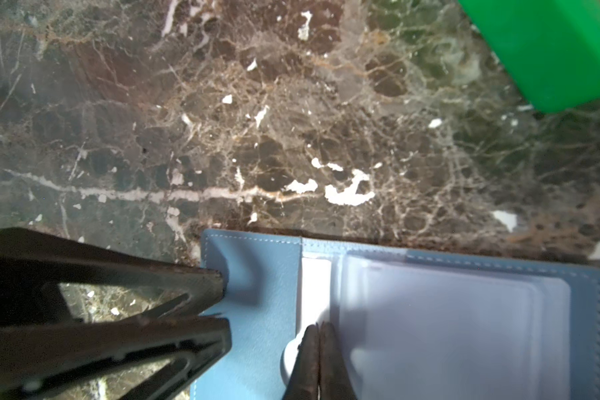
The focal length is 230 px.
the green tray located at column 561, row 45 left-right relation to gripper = right
